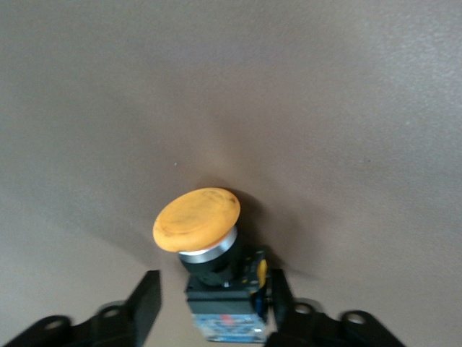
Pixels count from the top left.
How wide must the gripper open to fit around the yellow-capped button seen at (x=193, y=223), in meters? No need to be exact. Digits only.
0.04

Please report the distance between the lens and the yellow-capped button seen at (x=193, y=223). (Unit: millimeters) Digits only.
116

